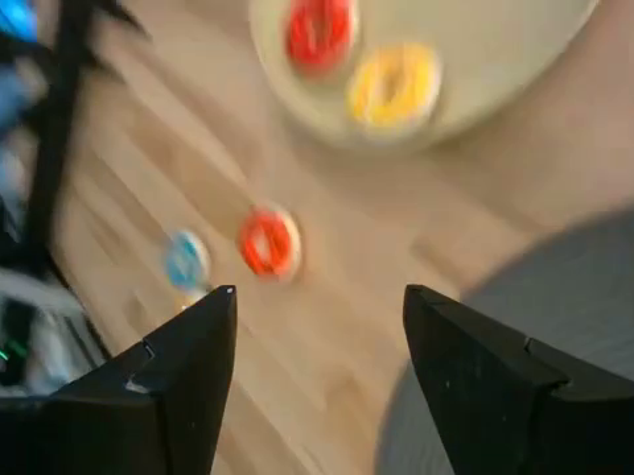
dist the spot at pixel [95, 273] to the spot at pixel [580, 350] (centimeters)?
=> Approx. 49.2 centimeters.
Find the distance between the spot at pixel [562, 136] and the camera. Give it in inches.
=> Approx. 8.0 inches.
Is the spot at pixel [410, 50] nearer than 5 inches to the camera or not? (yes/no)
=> No.
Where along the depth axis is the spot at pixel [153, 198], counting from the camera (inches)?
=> Approx. 16.2 inches.
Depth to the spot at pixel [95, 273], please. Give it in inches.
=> Approx. 19.8 inches.
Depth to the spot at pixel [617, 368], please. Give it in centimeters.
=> Approx. 19.8 centimeters.
